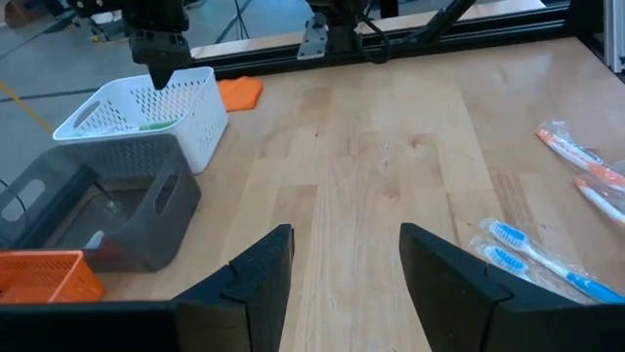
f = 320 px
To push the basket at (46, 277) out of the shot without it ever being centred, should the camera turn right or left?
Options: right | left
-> right
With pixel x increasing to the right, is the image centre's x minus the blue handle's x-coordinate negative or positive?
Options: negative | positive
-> negative
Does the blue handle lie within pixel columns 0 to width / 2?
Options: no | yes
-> no
